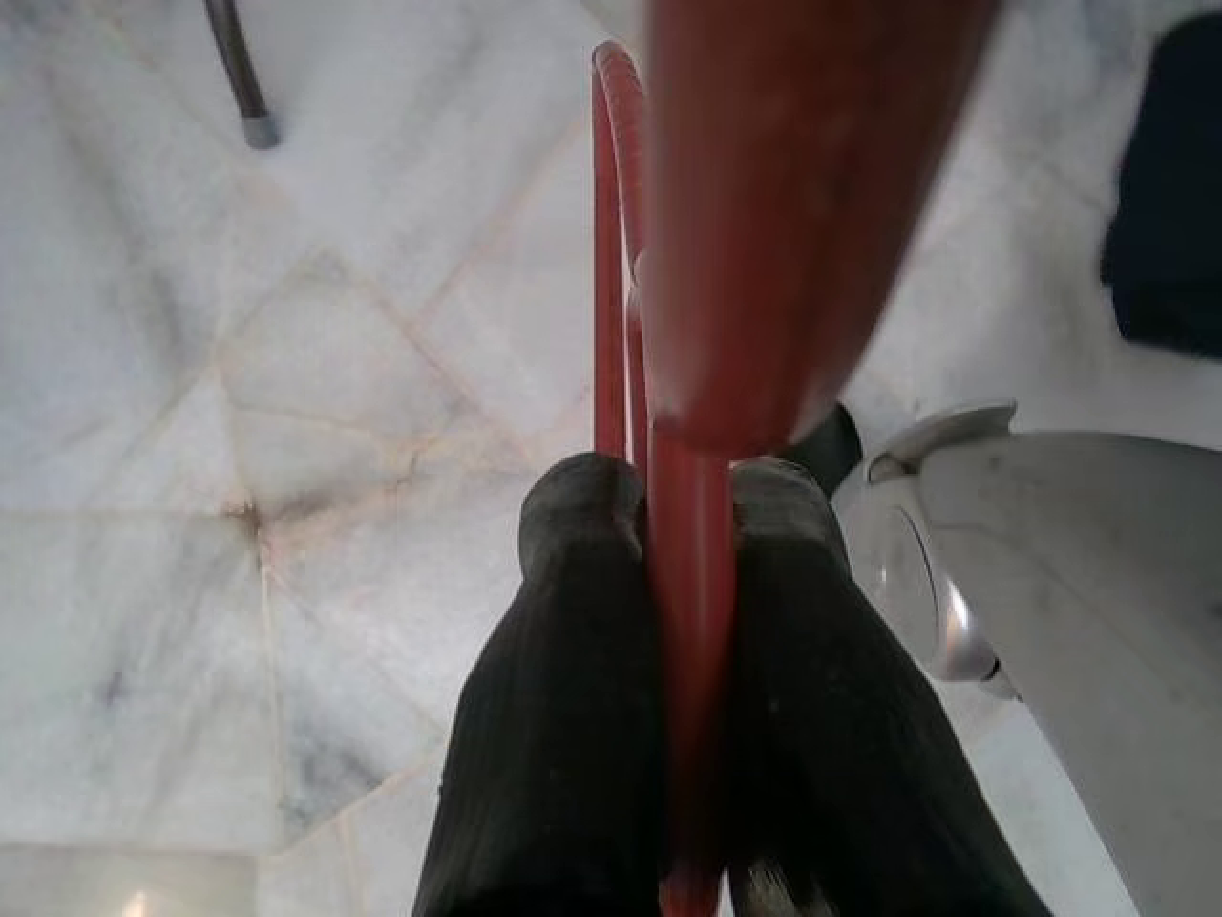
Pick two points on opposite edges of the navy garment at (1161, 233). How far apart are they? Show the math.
Physical size: about 21.9 cm
Endpoints: (1161, 41), (1161, 344)
Size in the image = 344 - 41 = 303 px
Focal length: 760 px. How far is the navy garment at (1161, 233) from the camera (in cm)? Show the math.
Distance from the camera = focal length * physical size / size in the image = 760 * 21.9 / 303 = 54.9 cm
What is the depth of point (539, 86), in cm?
58.2
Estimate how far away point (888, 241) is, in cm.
7.3
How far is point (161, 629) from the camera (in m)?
0.66
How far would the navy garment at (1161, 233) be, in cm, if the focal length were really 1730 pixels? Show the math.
Distance from the camera = focal length * physical size / size in the image = 1730 * 21.9 / 303 = 125.0 cm
